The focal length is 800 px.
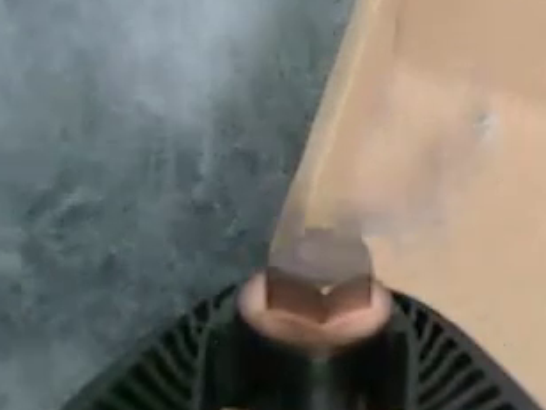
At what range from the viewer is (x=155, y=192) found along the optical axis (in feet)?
0.678

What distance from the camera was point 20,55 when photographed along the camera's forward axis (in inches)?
8.71

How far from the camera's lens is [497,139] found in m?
0.204

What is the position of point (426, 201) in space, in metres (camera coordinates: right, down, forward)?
(0.039, -0.001, 0.200)

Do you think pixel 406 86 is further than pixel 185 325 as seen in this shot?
Yes

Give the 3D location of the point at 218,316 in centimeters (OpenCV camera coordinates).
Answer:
(-0.8, 1.6, 11.8)

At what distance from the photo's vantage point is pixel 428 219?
19.8cm

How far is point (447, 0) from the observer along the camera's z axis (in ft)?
0.583

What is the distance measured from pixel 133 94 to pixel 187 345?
0.387 ft

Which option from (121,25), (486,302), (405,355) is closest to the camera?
(405,355)

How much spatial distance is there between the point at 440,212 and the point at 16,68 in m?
0.118

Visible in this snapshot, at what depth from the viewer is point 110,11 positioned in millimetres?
226

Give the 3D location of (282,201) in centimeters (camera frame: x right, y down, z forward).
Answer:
(0.3, -0.1, 20.5)

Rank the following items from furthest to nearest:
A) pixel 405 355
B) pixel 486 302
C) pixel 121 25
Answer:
1. pixel 121 25
2. pixel 486 302
3. pixel 405 355

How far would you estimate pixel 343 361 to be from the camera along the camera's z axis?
4.30 inches

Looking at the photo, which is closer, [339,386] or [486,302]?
[339,386]

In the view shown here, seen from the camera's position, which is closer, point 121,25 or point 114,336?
point 114,336

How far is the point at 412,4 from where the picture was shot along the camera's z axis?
182 mm

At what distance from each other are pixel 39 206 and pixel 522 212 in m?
0.121

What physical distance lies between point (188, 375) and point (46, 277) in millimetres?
103

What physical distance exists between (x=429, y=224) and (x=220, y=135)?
0.195 ft

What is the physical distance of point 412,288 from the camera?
0.193 m
